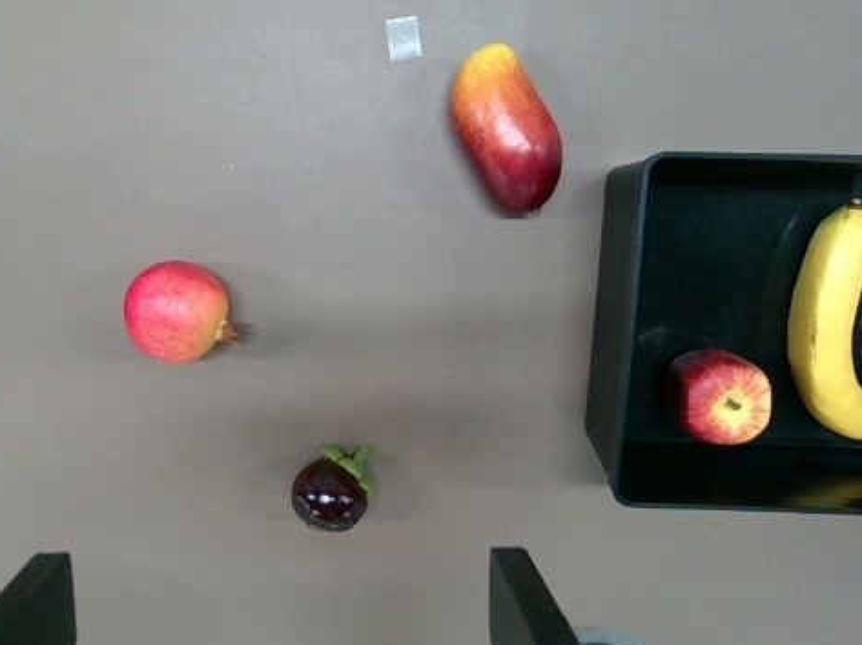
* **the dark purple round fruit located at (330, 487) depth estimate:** 54.6 centimeters
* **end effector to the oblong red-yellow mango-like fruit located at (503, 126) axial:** 33.2 centimeters
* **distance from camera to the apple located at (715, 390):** 50.1 centimeters
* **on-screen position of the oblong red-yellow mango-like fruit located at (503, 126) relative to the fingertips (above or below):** Above
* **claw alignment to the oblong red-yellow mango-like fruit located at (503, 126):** 12.8 centimeters to the right, 15.2 centimeters up
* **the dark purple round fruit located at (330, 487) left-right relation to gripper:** Right
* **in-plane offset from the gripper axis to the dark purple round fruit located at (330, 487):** 1.0 centimeters to the right, 11.6 centimeters down
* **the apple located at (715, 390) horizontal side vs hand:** Right
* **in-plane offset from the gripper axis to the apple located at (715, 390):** 28.5 centimeters to the right, 3.3 centimeters down
